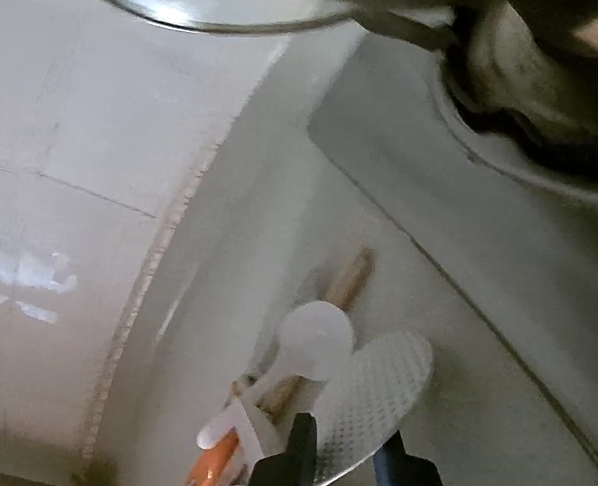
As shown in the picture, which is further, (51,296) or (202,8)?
(51,296)

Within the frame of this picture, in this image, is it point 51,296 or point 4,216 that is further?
point 51,296

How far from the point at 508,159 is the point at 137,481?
0.47 meters

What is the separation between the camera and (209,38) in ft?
0.97

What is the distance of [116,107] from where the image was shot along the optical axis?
30.5 cm

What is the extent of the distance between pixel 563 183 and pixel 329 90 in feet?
0.69

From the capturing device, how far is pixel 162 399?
36.4cm

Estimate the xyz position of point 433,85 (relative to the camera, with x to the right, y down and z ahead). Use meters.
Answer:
(0.060, -0.076, 0.168)

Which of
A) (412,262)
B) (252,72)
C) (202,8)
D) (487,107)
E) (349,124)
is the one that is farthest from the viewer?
(252,72)

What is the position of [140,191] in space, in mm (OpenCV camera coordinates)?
(-146, -52, 349)

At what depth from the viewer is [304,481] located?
8.1cm

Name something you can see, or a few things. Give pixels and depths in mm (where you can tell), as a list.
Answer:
- white dimpled rice paddle (378, 389)
- white spoon (317, 334): 174 mm

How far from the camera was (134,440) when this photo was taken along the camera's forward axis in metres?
0.42

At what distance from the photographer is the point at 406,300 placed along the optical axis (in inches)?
5.77

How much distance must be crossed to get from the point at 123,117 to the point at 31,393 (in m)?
0.38

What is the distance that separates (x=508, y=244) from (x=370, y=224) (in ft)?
0.27

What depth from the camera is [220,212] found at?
36.0 centimetres

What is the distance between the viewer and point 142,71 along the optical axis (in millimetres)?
297
